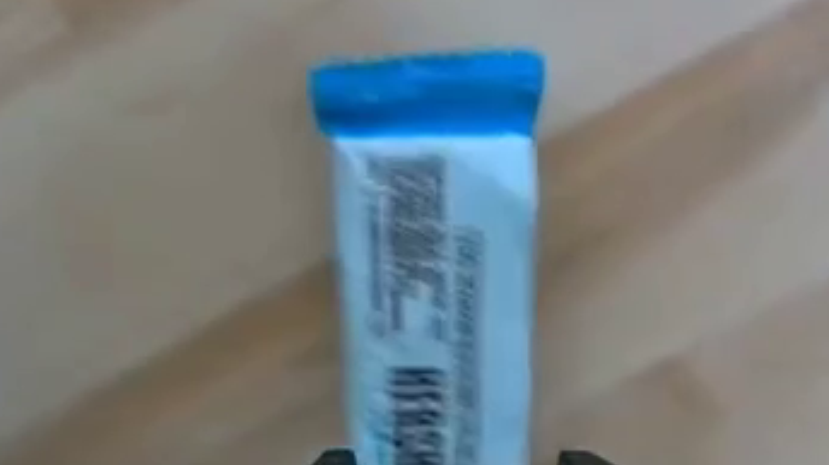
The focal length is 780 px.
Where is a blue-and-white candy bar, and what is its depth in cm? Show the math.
Position in the image: (432, 268)
Edge pixels: (343, 335), (532, 316)
Size in pixels = √((532 - 343)² + (335 - 316)²) = 190 px
Physical size ≈ 3.0 cm
Distance = focal length · physical size / size in pixels = 780 · 3.0 / 190 = 12.3 cm
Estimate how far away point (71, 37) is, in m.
0.11
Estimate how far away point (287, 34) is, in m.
0.12
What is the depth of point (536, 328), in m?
0.14
